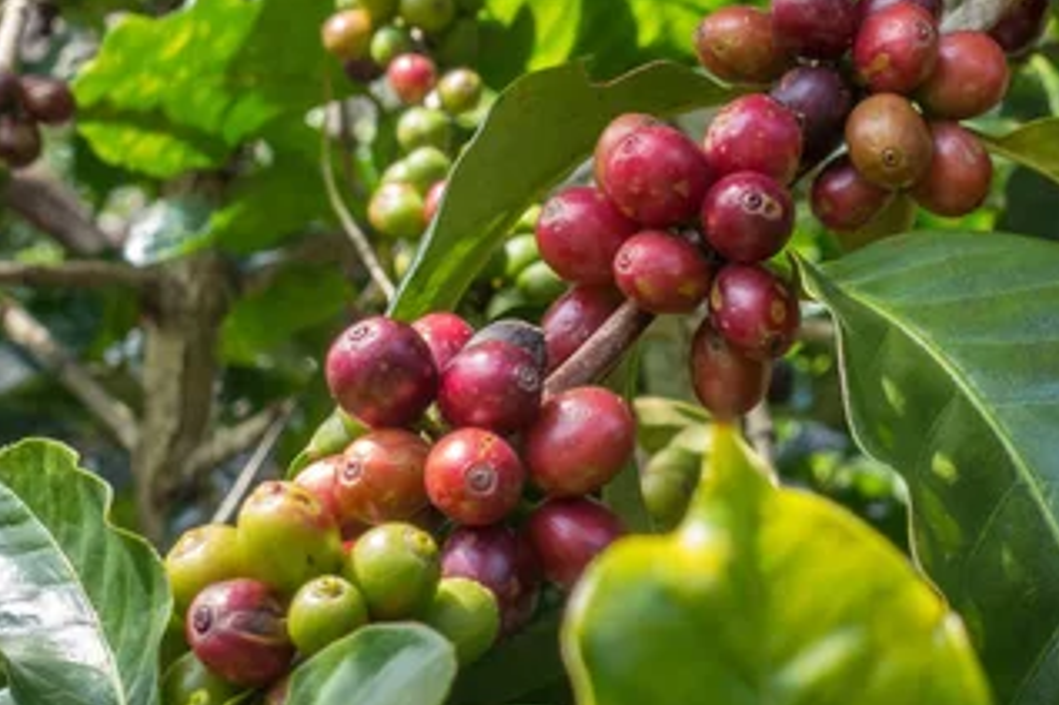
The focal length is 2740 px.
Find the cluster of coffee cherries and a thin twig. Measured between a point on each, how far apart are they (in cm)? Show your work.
Cluster of coffee cherries: at (412, 502), depth ≈ 36.4 cm
Thin twig: at (342, 205), depth ≈ 59.9 cm
Difference in the image plane ≈ 6.3 cm
Depth difference = 59.9 - 36.4 = 23.5 cm
Straight-line distance = √(difference in the image plane² + depth difference²) = √(6.3² + 23.5²) = 24.3 cm
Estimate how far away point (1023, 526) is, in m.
0.371
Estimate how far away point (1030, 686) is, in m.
0.356
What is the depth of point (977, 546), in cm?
37.1
